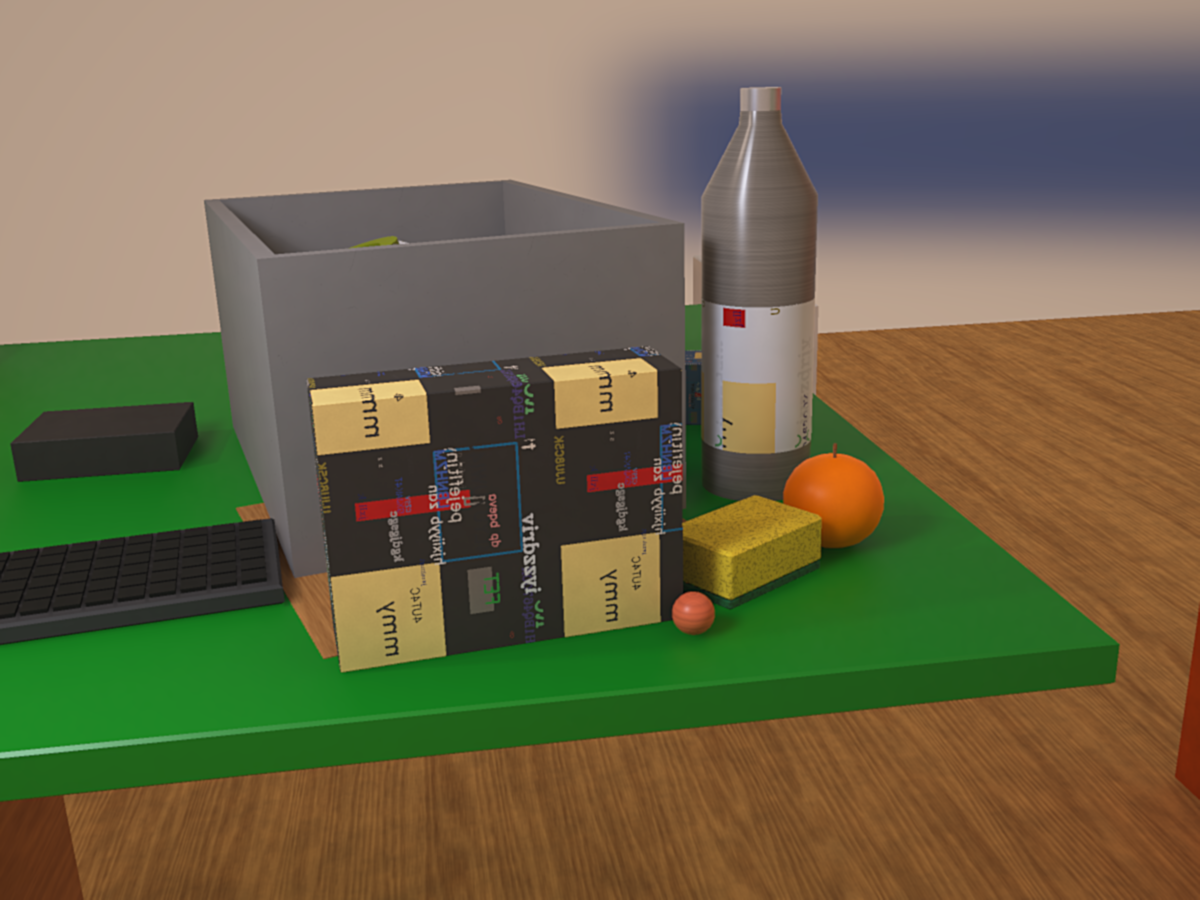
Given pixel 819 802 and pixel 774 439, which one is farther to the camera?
pixel 819 802

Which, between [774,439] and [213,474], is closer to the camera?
[774,439]

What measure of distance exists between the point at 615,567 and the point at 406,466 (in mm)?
144

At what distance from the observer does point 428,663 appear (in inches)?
27.48

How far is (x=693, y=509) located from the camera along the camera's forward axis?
92.3 centimetres

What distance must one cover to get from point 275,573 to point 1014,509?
3.02 m

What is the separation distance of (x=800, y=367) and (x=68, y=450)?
628 millimetres

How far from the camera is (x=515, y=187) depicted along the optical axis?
1.16m

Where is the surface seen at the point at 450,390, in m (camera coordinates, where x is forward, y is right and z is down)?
(0.657, -0.083, -0.033)

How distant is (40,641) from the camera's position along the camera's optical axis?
739 millimetres

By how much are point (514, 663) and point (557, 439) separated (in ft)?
0.44

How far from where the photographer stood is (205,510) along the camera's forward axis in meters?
0.95

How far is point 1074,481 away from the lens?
12.030 ft

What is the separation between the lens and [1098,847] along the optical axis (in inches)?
78.42

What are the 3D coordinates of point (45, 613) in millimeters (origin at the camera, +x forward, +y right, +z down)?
(743, -347, 102)

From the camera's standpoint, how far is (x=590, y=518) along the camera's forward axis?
703 millimetres

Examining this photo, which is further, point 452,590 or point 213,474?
point 213,474
